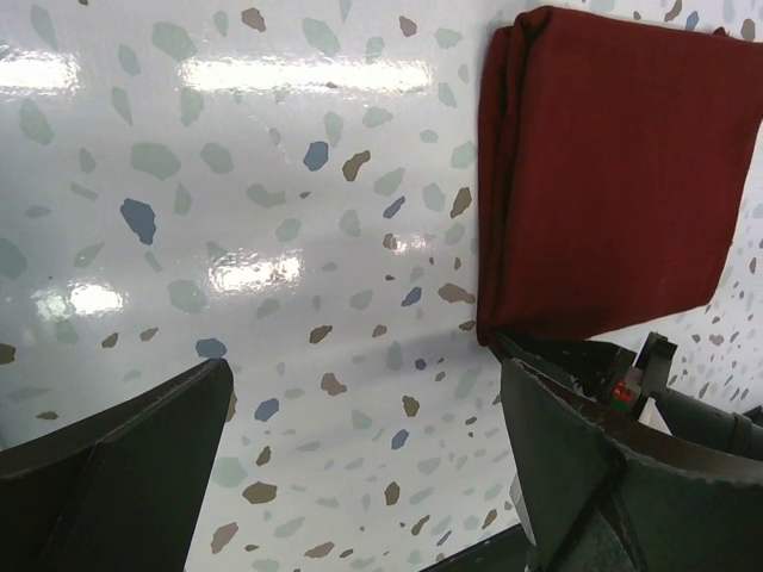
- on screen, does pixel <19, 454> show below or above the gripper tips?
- Pixel <19, 454> appears below the gripper tips in the photo.
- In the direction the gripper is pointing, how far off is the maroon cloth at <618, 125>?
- 0.205 m more.
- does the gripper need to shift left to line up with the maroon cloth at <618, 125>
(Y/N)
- N
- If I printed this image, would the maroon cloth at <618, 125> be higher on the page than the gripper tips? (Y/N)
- Y.
